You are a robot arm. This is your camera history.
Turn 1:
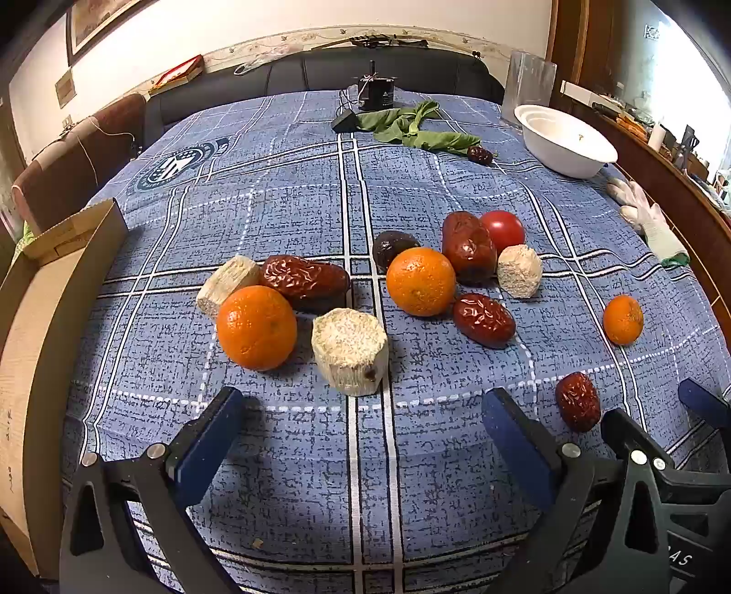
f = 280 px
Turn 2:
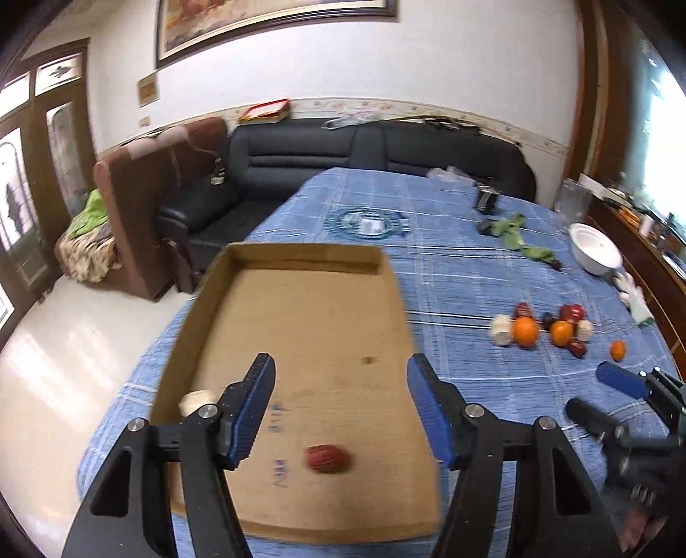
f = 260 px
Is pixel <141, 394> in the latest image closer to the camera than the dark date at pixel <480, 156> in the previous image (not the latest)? Yep
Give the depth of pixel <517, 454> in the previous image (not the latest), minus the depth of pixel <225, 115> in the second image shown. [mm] -1380
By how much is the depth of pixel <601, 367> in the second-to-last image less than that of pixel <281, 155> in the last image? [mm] 1224
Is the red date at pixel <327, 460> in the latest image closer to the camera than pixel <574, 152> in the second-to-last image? Yep
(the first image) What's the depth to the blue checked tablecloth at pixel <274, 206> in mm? 186
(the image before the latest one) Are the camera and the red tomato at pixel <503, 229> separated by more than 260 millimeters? Nope
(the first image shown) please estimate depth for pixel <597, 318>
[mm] 134
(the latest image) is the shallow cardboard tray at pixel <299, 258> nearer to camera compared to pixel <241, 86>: Yep
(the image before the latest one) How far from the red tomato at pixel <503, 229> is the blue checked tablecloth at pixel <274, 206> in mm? 155
